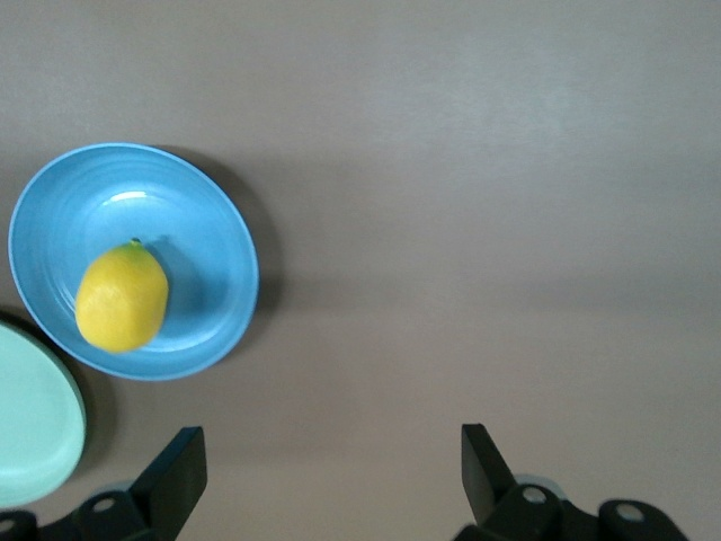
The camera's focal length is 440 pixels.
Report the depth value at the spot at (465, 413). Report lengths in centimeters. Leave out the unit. 41.7
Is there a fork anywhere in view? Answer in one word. No
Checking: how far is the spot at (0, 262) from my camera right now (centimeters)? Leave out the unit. 37.7
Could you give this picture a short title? Lemon on a blue plate
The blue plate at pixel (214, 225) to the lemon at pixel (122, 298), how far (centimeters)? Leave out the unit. 8.8
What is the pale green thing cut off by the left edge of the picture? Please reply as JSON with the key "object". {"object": "plate"}
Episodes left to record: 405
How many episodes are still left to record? 405 episodes
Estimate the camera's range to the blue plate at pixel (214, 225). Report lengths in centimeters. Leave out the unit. 35.8
